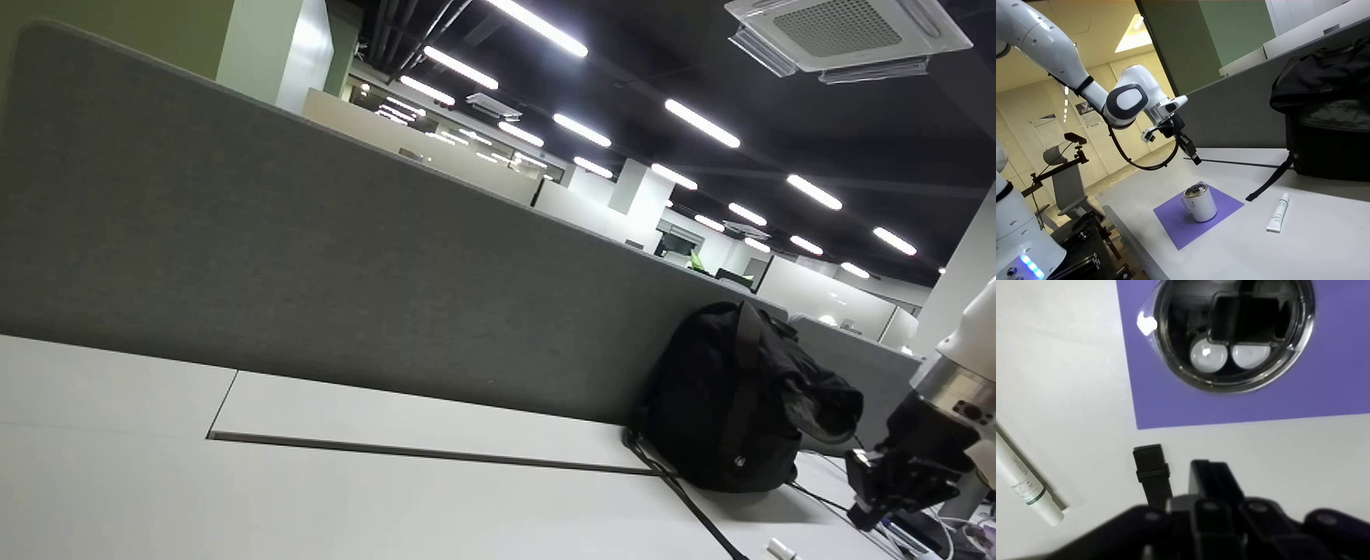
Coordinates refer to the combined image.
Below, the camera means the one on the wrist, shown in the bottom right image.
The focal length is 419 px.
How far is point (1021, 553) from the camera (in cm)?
46.5
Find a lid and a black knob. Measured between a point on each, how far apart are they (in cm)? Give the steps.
Lid: at (1187, 363), depth ≈ 23.8 cm
Black knob: at (1247, 319), depth ≈ 22.3 cm
Difference across the image ≈ 3.6 cm
Depth difference = 23.8 - 22.3 = 1.5 cm
Straight-line distance = √(difference across the image² + depth difference²) = √(3.6² + 1.5²) = 3.9 cm
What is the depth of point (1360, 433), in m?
0.358
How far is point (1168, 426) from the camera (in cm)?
36.5
